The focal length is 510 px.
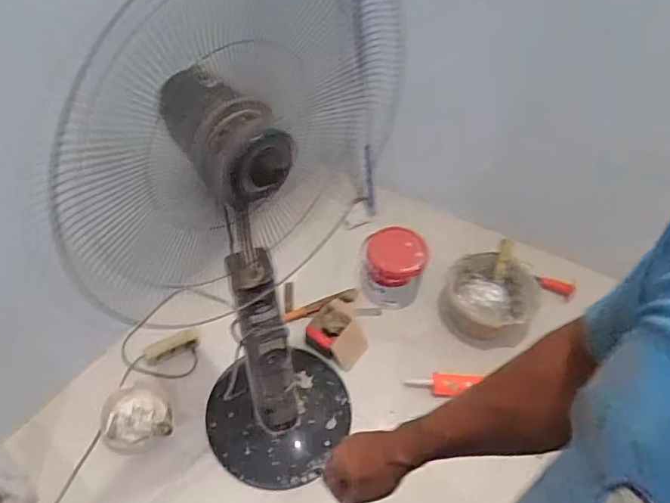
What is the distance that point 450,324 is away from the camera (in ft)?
5.052

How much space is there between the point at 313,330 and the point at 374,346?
18.6 cm

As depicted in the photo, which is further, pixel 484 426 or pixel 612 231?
pixel 612 231

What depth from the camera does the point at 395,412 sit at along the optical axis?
137.7cm

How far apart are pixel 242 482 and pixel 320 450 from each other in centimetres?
21.2

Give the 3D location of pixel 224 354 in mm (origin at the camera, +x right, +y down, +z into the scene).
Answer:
(-304, 281, 1360)

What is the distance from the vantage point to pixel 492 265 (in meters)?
1.530

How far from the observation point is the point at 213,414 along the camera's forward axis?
133.6cm

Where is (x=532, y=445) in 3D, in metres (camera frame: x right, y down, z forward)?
(0.194, 0.193, 0.516)

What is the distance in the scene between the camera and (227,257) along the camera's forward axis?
79.0 cm

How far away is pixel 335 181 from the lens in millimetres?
819

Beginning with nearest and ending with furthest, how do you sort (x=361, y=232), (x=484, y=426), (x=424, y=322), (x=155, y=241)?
(x=484, y=426), (x=155, y=241), (x=424, y=322), (x=361, y=232)

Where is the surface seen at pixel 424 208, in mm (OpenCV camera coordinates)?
(310, -151, 1818)

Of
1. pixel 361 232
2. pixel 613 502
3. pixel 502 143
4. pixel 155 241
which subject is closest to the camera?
pixel 613 502

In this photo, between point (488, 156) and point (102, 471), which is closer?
point (102, 471)

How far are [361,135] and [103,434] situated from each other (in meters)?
1.045

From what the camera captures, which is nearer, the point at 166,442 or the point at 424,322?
the point at 166,442

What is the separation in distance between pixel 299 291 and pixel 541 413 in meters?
1.255

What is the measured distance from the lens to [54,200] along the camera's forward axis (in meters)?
0.457

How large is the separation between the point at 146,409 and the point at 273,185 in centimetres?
93.3

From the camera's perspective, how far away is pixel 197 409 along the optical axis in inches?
52.76

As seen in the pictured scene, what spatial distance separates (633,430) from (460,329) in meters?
1.323

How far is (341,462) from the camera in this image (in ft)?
2.022
